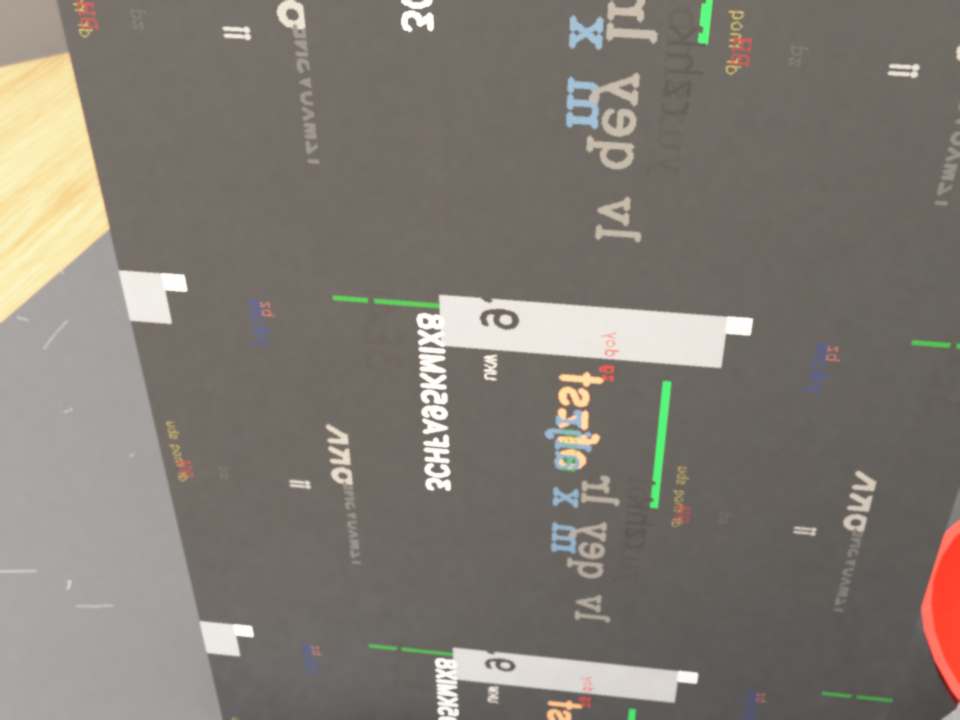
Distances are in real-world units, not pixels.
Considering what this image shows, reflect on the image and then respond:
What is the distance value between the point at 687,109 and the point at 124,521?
12.35 inches

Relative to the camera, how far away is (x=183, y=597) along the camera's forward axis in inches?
18.93

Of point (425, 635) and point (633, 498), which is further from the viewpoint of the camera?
point (425, 635)

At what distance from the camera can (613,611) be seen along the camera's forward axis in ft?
1.22

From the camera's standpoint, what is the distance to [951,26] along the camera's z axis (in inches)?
9.83

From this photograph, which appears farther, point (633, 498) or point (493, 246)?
point (633, 498)

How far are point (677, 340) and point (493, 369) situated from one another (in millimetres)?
43

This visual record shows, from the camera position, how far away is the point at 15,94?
8.541 feet

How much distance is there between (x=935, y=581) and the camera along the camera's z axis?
437 millimetres

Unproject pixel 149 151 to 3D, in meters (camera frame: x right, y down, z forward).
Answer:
(-0.070, -0.044, 0.292)

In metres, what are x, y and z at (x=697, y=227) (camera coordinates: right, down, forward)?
(0.045, -0.027, 0.286)

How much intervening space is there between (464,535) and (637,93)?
0.14 m

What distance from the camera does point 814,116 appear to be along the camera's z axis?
0.871 ft

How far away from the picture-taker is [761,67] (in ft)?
0.85

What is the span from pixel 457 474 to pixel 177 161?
0.10 metres

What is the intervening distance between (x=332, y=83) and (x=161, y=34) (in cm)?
3.5

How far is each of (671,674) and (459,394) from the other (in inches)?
4.54

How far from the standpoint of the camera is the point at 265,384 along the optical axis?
1.092ft

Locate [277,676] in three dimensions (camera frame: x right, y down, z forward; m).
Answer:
(-0.060, 0.095, 0.412)

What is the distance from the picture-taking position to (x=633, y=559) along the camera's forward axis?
1.169 feet

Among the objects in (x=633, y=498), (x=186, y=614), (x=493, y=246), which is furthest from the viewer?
(x=186, y=614)

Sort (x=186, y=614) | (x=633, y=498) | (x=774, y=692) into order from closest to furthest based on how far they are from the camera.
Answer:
(x=633, y=498) → (x=774, y=692) → (x=186, y=614)
